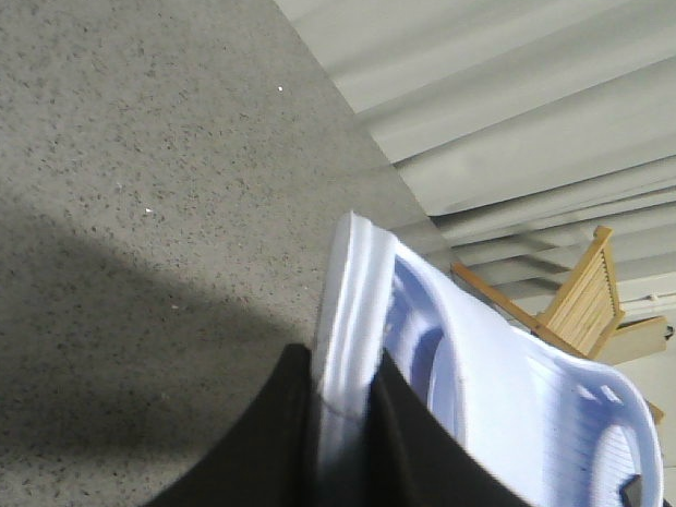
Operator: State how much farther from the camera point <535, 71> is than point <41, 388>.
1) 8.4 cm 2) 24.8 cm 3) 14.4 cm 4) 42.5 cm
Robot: 4
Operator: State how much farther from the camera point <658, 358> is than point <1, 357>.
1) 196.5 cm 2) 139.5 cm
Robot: 2
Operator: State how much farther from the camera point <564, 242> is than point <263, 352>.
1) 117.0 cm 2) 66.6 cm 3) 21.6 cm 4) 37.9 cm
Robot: 2
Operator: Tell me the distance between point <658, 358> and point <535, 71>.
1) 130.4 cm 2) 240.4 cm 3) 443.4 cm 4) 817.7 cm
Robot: 1
